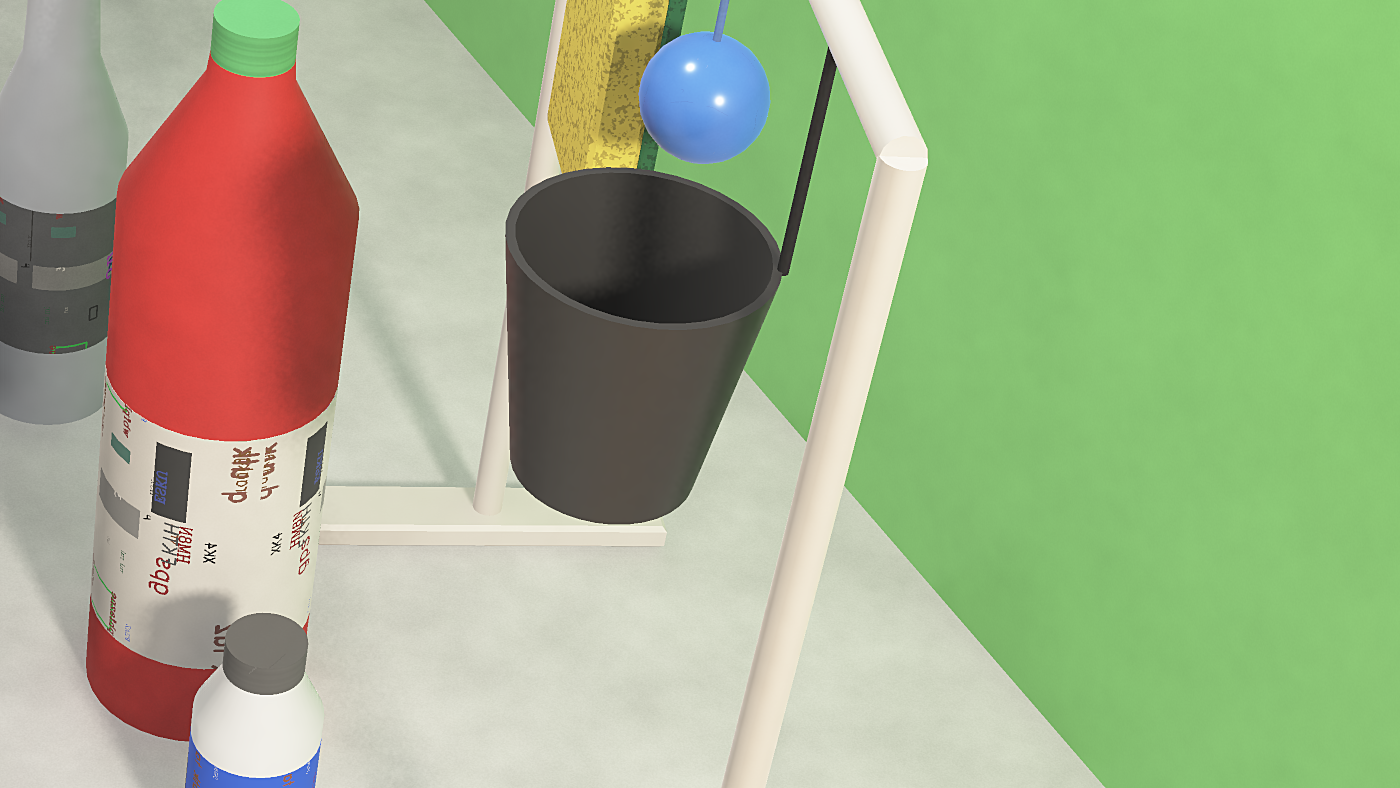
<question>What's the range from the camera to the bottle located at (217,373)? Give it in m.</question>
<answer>1.073 m</answer>
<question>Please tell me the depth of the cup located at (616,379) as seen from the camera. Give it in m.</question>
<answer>0.852 m</answer>
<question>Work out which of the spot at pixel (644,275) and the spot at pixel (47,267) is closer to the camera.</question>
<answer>the spot at pixel (644,275)</answer>
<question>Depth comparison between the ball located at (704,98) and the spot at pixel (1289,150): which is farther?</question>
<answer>the spot at pixel (1289,150)</answer>
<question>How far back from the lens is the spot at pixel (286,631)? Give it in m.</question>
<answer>1.078 m</answer>
